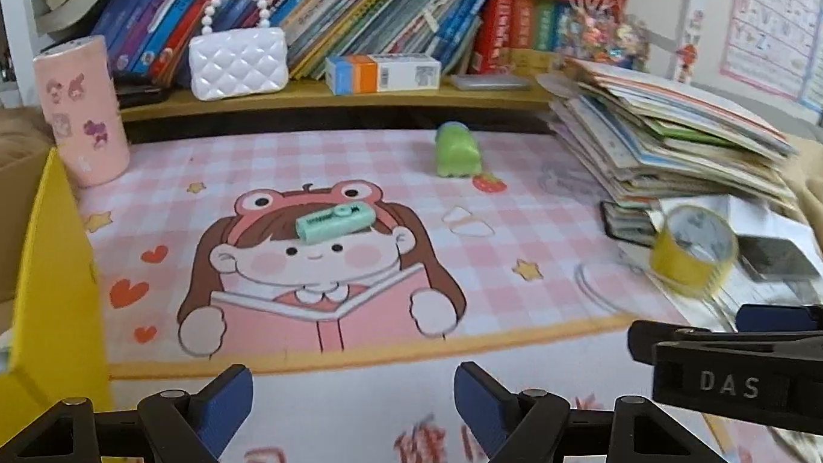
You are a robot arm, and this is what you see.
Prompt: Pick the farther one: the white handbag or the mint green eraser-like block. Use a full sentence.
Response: Between the white handbag and the mint green eraser-like block, the object deeper in the scene is the white handbag.

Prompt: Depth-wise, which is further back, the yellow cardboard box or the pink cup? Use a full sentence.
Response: For the yellow cardboard box versus the pink cup, the deeper object is the pink cup.

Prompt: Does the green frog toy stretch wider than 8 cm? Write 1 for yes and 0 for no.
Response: 0

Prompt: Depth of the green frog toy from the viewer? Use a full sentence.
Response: The camera sees the green frog toy at a depth of 44.3 cm.

